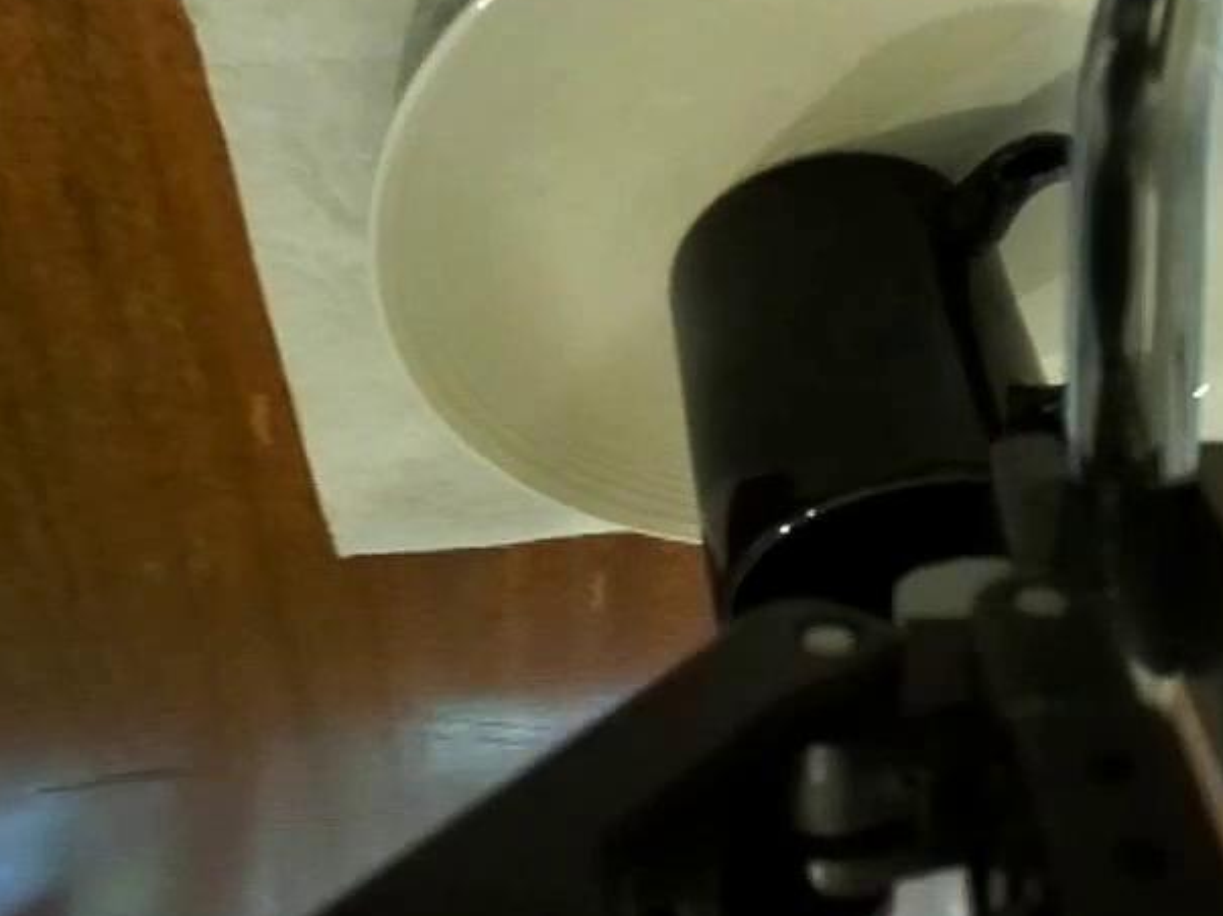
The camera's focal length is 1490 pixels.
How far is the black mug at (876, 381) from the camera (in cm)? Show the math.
Actual size ~ 7.7 cm
Endpoints: (683, 398), (1037, 367)
Size in the image = sqrt((1037 - 683)**2 + (398 - 367)**2) = 355 px
Depth = focal length * actual size / size in the image = 1490 * 7.7 / 355 = 32.3 cm
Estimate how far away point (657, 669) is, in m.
0.517
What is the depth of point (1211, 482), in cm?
15.4
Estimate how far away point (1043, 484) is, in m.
0.153
